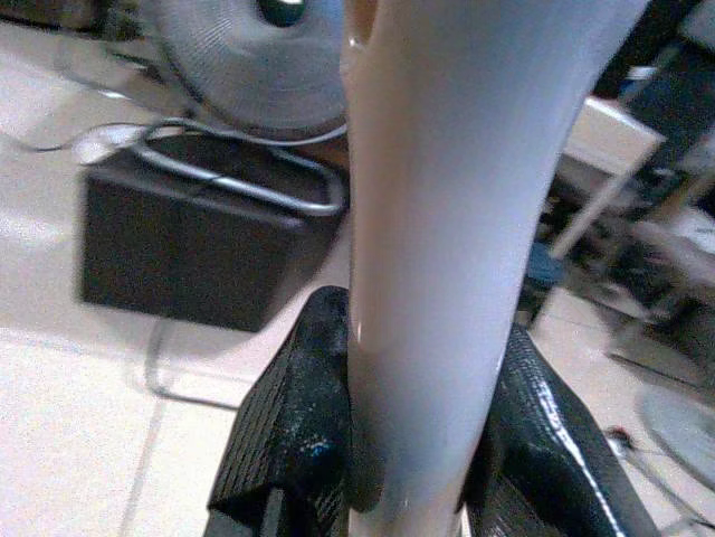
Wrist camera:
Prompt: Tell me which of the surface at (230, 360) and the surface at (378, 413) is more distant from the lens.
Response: The surface at (230, 360)

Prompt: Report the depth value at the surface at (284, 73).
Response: 68.5 centimetres

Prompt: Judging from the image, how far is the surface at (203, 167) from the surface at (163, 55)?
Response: 17.4 centimetres

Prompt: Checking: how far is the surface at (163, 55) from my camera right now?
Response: 66.4 centimetres

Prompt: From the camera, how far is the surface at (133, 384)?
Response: 73.8 centimetres

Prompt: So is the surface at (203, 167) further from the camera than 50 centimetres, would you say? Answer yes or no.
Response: Yes

